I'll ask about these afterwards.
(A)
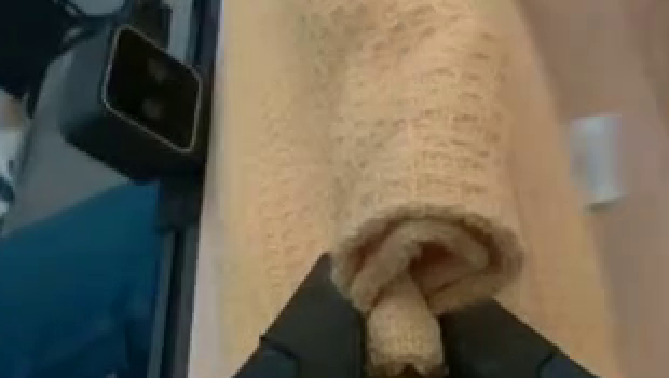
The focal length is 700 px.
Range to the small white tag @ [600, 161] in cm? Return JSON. {"result_cm": 18.2}
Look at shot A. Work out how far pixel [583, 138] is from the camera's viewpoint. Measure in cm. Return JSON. {"result_cm": 18.8}
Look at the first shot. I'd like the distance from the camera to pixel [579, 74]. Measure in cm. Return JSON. {"result_cm": 19.7}
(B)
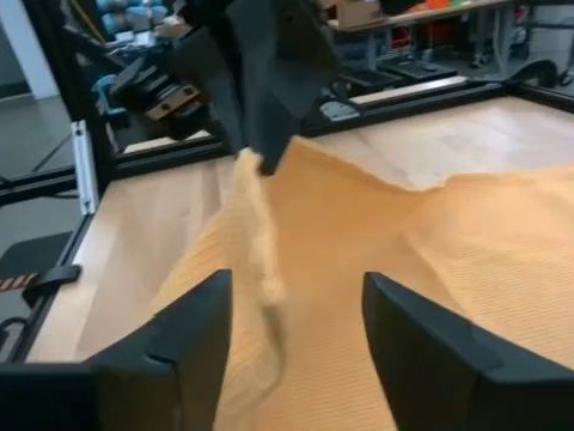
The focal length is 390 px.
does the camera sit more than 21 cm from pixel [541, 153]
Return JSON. {"result": true}
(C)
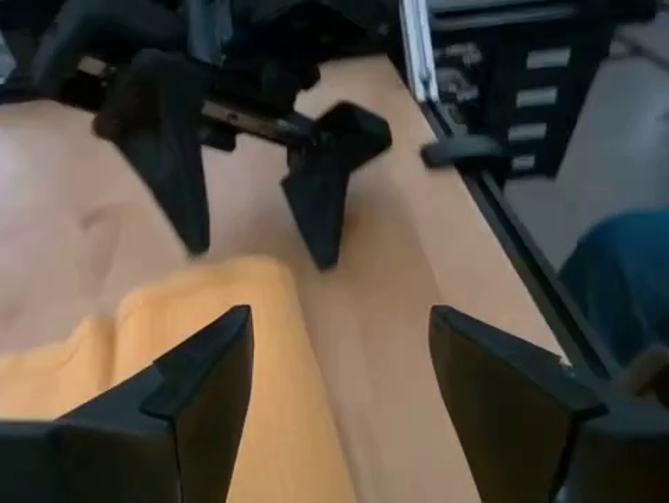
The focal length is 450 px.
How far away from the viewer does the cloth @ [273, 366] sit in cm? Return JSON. {"result_cm": 20.1}
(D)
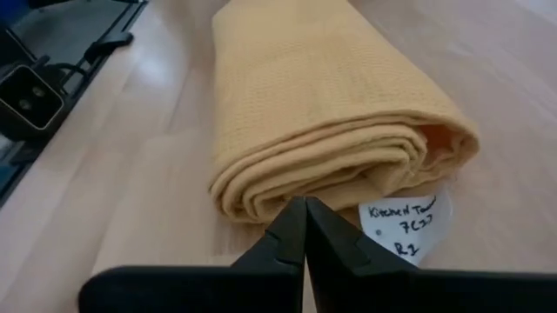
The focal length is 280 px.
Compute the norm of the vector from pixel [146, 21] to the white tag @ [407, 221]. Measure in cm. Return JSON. {"result_cm": 41.3}
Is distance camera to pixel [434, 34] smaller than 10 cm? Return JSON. {"result": false}
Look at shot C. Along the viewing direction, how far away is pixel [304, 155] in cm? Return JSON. {"result_cm": 26.5}
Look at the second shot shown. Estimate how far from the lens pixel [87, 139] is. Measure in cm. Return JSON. {"result_cm": 57.6}
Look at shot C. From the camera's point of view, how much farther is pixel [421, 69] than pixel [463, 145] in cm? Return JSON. {"result_cm": 7.8}
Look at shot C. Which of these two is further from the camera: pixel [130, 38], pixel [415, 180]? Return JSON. {"result": "pixel [415, 180]"}
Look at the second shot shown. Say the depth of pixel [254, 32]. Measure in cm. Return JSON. {"result_cm": 17.8}
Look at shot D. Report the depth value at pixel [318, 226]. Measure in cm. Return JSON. {"result_cm": 8.2}
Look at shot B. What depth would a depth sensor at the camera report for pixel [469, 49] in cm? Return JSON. {"result_cm": 424.9}
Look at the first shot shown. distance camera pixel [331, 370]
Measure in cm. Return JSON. {"result_cm": 6.9}
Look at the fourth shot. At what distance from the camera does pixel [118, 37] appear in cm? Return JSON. {"result_cm": 34.7}
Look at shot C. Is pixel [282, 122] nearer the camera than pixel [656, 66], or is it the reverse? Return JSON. {"result": "pixel [282, 122]"}
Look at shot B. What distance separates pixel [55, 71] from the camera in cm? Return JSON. {"result_cm": 53.9}
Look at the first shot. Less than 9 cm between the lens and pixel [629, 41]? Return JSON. {"result": false}
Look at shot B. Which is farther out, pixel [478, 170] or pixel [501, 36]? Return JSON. {"result": "pixel [501, 36]"}
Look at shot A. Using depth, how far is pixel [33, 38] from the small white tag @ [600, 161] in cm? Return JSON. {"result_cm": 217.8}
